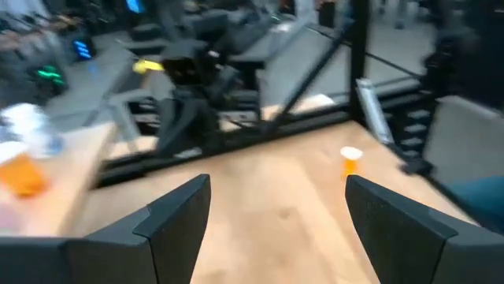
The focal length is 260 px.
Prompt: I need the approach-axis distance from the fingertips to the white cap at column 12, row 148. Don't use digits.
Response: two hundred two millimetres

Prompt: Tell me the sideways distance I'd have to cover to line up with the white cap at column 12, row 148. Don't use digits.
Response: left three hundred seventeen millimetres

